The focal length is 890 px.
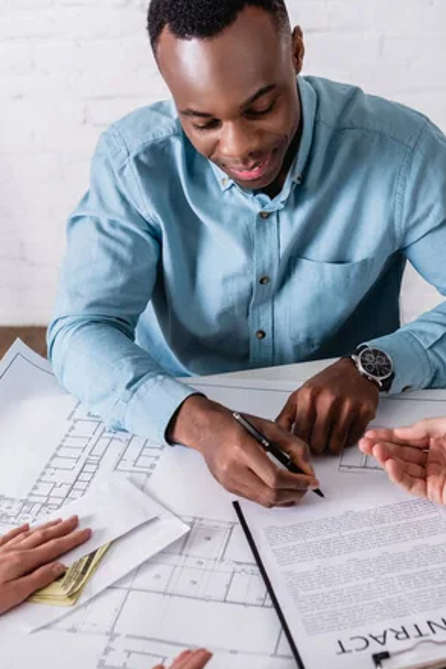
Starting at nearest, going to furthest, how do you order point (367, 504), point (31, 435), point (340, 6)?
point (367, 504)
point (31, 435)
point (340, 6)

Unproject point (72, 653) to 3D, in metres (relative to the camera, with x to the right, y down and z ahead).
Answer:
(-0.14, 0.30, 0.84)

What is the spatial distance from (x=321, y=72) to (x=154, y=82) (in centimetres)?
48

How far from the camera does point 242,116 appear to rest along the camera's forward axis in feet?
3.83

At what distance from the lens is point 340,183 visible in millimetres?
1407

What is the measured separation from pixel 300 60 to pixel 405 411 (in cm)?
53

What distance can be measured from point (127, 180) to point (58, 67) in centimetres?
136

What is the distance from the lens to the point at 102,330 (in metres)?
1.34

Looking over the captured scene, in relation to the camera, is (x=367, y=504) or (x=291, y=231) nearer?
(x=367, y=504)

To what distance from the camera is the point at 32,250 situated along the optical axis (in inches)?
114

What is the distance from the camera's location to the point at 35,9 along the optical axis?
2518mm

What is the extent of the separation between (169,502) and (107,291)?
441 mm

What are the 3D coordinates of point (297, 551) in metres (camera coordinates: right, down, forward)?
(0.08, 0.23, 0.94)

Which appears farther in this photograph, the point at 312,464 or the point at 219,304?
the point at 219,304

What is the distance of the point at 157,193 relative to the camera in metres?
1.39

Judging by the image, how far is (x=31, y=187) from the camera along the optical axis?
110 inches

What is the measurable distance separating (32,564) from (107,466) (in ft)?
0.73

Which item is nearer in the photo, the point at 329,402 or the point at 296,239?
the point at 329,402

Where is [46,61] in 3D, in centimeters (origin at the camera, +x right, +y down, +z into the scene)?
(-51, -79, 258)

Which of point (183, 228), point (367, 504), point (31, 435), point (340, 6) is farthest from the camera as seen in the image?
point (340, 6)

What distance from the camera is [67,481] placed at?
3.61 feet

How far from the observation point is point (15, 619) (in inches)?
34.7

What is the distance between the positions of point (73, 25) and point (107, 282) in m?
1.41
